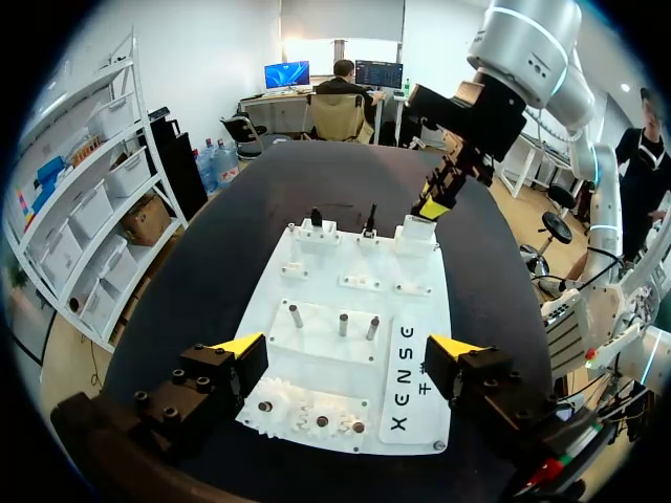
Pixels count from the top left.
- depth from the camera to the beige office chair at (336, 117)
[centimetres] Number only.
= 155.9
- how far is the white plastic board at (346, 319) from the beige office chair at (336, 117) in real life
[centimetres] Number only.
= 180.7
